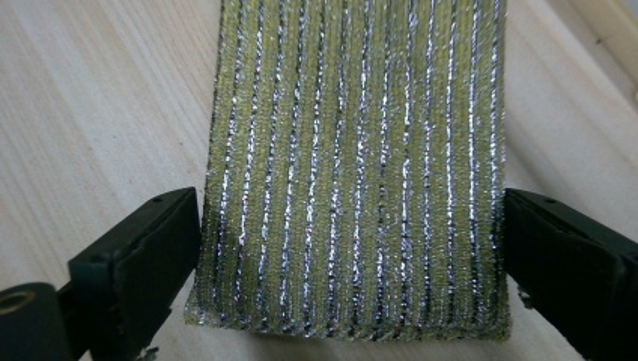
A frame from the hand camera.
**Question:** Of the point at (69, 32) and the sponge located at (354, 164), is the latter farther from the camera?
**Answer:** no

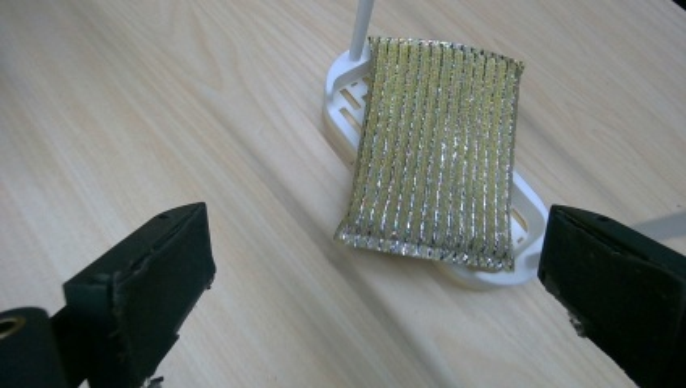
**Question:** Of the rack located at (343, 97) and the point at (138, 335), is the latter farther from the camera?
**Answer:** no

